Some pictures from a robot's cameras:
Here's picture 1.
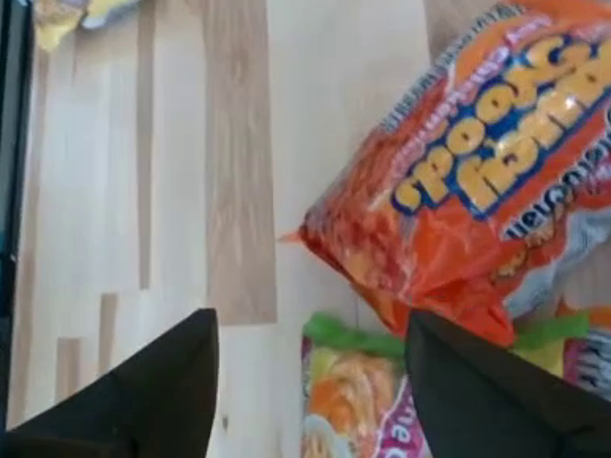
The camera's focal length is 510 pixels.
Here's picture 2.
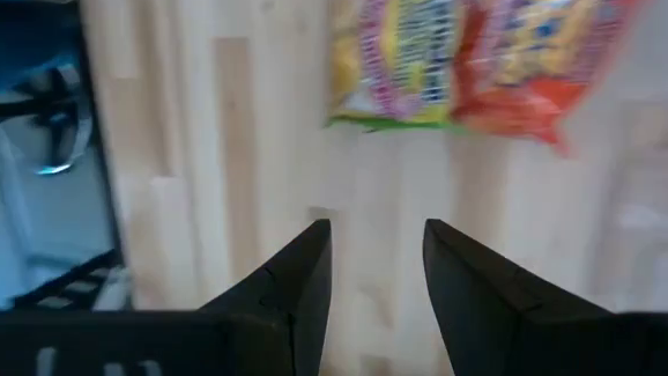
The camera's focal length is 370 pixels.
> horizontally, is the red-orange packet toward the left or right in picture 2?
right
